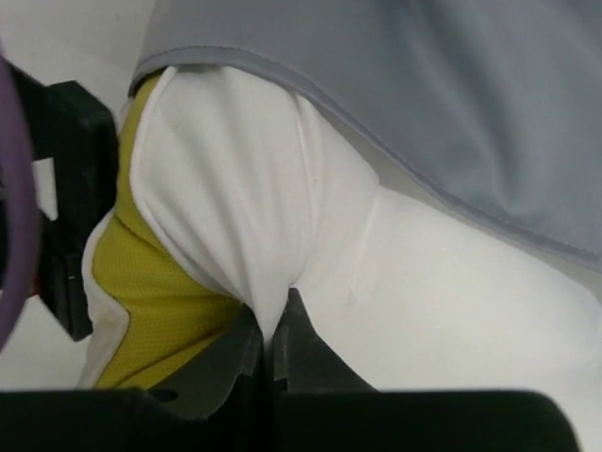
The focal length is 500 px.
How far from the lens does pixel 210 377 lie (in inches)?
3.26

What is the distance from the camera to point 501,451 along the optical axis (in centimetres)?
3.1

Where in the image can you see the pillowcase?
(467,45)

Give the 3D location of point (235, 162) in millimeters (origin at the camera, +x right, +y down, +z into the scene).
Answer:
(-17, -17, 131)

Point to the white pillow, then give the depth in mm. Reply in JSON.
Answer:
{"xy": [267, 170], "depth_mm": 133}

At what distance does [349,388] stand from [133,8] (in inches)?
13.63

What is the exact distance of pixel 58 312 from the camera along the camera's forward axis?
0.619ft

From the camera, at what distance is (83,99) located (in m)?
0.138

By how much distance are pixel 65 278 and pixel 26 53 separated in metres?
0.244

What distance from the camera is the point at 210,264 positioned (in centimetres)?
12.5

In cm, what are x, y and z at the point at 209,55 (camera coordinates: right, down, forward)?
(-2.5, -4.7, 13.8)

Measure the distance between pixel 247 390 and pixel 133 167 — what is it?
7.4cm

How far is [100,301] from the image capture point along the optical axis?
0.445 ft

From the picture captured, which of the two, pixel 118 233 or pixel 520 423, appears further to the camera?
pixel 118 233

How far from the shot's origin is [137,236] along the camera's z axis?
0.132 metres

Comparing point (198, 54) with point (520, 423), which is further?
point (198, 54)

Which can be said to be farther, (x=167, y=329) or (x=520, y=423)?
(x=167, y=329)

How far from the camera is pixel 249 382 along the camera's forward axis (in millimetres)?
83
